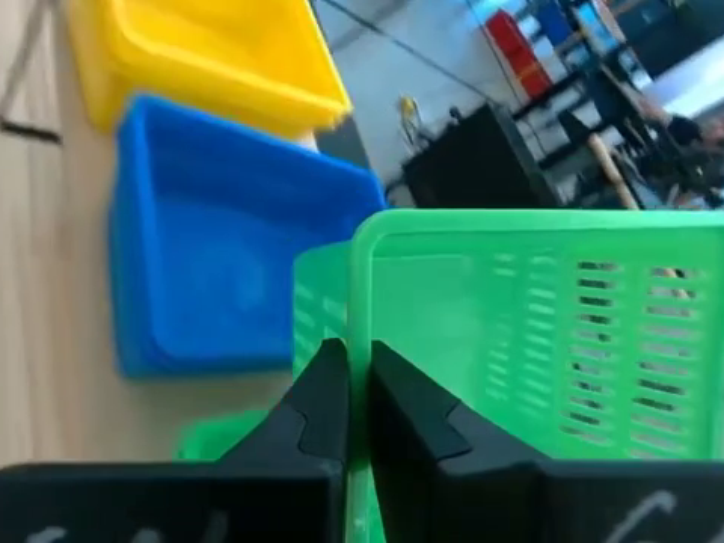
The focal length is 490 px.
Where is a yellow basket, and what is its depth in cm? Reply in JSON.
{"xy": [272, 62], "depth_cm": 35.1}
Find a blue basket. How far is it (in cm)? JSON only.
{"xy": [231, 198], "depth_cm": 27.4}
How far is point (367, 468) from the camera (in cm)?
9.4
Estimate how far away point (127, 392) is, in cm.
21.9
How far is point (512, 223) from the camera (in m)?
0.108
